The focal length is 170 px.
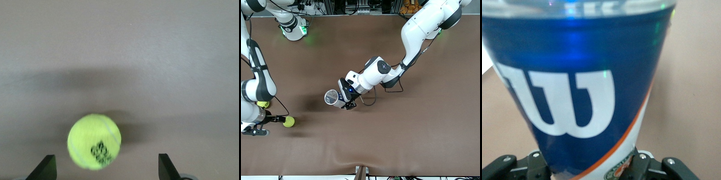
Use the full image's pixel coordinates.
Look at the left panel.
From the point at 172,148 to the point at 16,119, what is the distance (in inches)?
9.65

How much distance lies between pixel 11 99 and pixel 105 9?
19.4cm

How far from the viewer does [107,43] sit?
0.249 metres

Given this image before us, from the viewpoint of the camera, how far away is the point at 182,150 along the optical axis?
0.861 feet

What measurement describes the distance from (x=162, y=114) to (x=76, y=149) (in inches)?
5.13

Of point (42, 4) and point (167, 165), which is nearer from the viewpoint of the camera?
point (167, 165)

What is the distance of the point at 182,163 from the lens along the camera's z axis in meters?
0.265

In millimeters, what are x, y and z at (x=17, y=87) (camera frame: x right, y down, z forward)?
(-155, -3, 263)

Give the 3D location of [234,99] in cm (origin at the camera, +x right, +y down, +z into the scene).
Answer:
(16.7, 1.4, 25.0)

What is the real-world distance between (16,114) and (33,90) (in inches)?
1.92

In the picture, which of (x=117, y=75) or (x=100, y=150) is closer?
(x=100, y=150)

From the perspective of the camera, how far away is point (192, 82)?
25.0 centimetres

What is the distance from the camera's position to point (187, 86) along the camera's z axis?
251mm

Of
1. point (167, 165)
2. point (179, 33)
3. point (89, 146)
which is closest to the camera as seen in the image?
point (167, 165)

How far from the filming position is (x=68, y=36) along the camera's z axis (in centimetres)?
25.1

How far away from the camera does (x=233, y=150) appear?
0.259 meters

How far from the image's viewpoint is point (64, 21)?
0.249m
